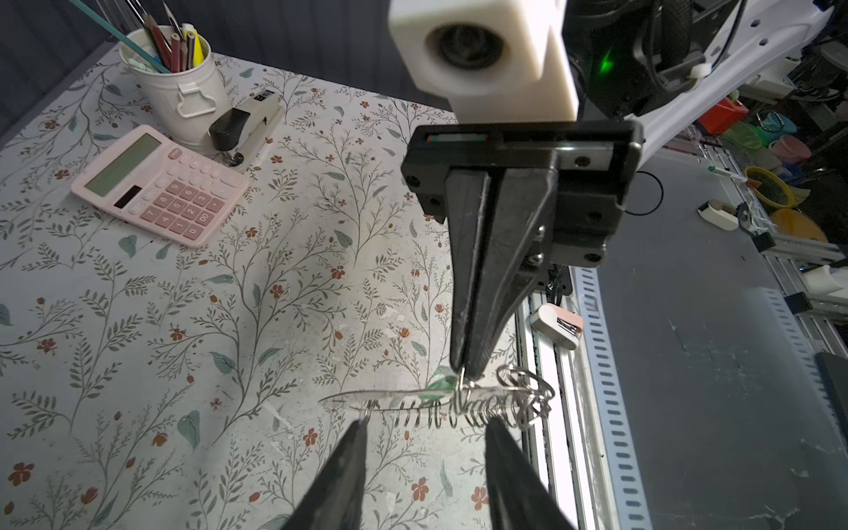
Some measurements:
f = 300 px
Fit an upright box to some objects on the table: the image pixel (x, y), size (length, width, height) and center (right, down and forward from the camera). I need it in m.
pink calculator: [145, 179]; [0.145, 0.112, 0.042]; [-0.325, -0.092, 0.382] m

